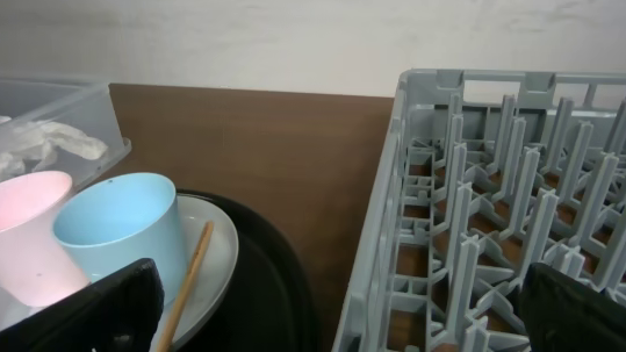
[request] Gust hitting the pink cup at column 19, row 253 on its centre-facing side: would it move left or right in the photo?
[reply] Left
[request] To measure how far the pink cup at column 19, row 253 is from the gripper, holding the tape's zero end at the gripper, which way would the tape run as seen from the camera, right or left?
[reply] Left
